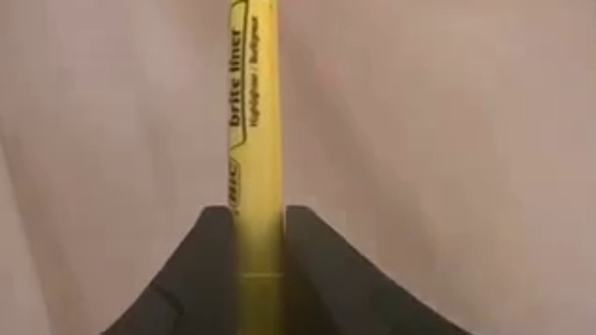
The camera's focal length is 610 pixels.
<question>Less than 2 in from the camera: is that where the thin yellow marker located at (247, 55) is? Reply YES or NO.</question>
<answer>NO</answer>
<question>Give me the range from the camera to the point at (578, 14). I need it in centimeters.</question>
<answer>around 24.9 cm</answer>
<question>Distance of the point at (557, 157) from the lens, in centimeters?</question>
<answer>around 23.0 cm</answer>
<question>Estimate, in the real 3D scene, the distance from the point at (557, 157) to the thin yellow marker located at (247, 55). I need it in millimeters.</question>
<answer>around 159 mm</answer>
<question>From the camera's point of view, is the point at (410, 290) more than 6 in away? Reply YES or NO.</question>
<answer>YES</answer>
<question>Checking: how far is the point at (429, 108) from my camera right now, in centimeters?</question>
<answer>around 24.0 cm</answer>
